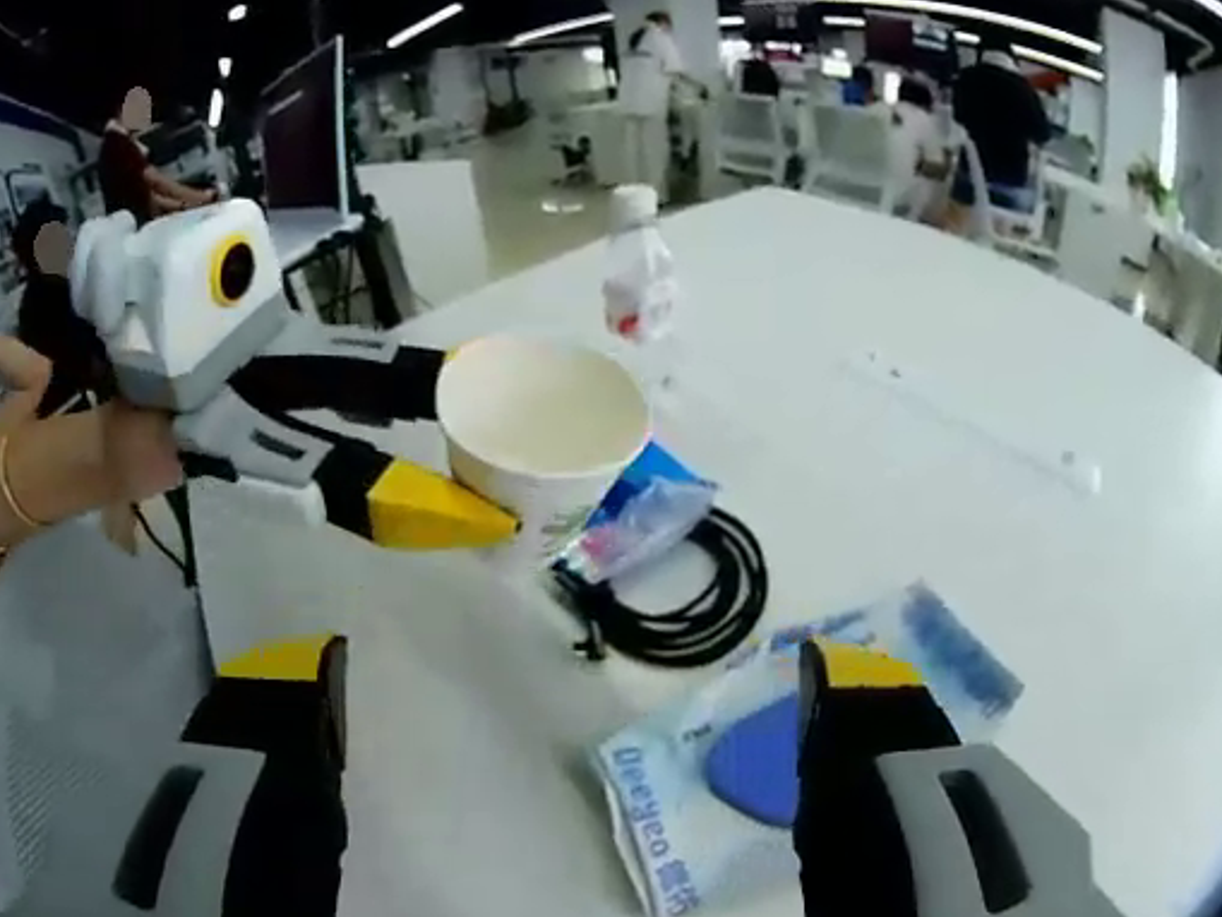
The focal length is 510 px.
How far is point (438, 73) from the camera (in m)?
4.557
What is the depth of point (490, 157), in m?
4.922
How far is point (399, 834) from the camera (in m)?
0.183
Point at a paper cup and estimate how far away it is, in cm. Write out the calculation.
Pixel: (541, 418)
Edge pixels: (455, 477), (641, 394)
Span in pixels = √((641 - 455)² + (477 - 394)²) = 204 px
Actual span ≈ 7.1 cm
Depth = focal length · actual span / span in pixels = 510 · 7.1 / 204 = 17.8 cm
